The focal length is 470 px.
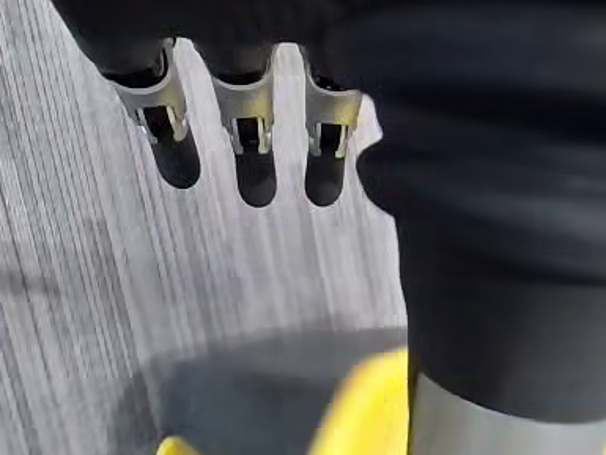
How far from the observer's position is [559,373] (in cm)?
5.9

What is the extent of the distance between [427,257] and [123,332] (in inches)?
22.38

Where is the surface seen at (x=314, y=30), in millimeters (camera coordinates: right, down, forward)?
(2, -28, 71)

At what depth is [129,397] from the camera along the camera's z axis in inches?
22.37

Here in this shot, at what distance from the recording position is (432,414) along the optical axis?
0.235ft

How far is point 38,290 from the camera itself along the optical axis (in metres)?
0.534

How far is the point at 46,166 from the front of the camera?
550 mm

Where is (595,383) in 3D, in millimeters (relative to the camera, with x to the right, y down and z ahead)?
(39, 20, 58)

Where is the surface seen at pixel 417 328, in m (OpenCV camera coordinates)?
(0.018, 0.015, 0.071)

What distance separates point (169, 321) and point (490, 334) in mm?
579

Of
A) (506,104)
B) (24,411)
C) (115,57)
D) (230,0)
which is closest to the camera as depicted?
(506,104)

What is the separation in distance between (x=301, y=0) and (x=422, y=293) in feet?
0.141

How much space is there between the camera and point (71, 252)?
55.3cm

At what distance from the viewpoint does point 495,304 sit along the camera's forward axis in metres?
0.059

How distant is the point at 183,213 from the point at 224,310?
136 millimetres

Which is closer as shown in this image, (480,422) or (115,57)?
(480,422)

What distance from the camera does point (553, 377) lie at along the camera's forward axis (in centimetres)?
5.9

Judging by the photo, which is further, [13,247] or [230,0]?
[13,247]

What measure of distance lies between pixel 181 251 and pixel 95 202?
11.0 cm

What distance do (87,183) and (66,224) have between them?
2.00 inches

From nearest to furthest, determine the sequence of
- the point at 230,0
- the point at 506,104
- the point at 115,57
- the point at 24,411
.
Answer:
the point at 506,104, the point at 230,0, the point at 115,57, the point at 24,411

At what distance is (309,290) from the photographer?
0.706 meters
